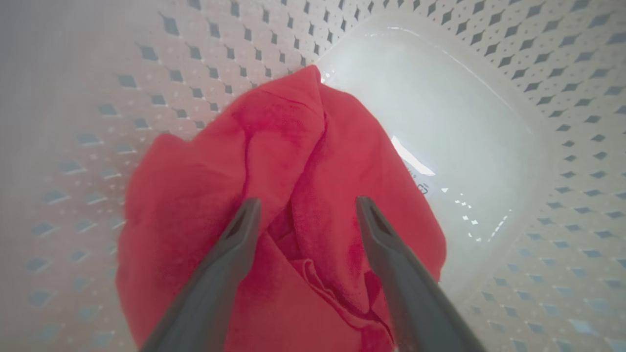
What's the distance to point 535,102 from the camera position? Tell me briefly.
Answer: Looking through the camera, point 535,102 is about 139 millimetres away.
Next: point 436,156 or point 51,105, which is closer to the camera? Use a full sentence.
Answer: Of point 51,105 and point 436,156, the one nearer the lens is point 51,105.
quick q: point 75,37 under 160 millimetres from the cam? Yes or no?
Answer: Yes.
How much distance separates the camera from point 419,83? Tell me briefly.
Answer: The picture puts point 419,83 at a depth of 184 millimetres.
